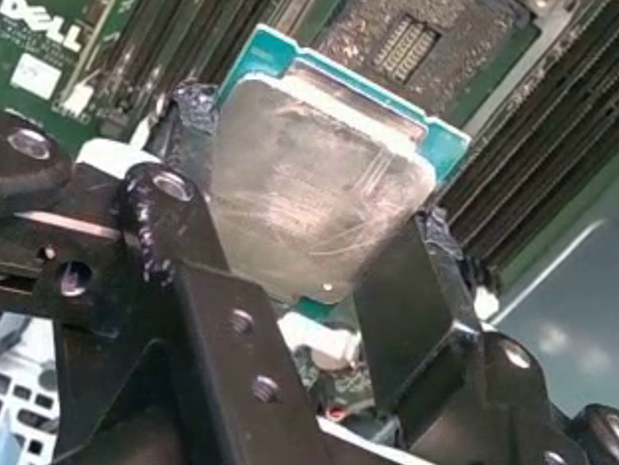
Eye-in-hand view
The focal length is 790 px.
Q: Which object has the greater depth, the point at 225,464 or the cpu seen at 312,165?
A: the cpu seen at 312,165
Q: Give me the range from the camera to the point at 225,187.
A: approx. 5.7 inches
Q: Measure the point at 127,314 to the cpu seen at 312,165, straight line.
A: approx. 2.2 inches
